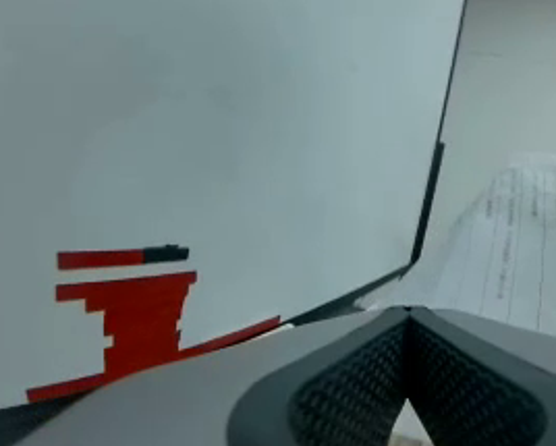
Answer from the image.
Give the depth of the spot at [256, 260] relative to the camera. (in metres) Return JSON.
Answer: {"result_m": 0.337}
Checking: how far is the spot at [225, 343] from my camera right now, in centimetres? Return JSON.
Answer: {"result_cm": 33.5}
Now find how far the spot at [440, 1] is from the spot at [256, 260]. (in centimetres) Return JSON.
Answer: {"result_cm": 61.1}
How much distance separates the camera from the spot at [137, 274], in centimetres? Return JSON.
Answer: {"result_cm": 24.4}
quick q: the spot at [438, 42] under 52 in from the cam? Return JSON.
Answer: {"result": true}
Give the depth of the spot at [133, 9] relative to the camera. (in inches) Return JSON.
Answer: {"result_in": 6.8}
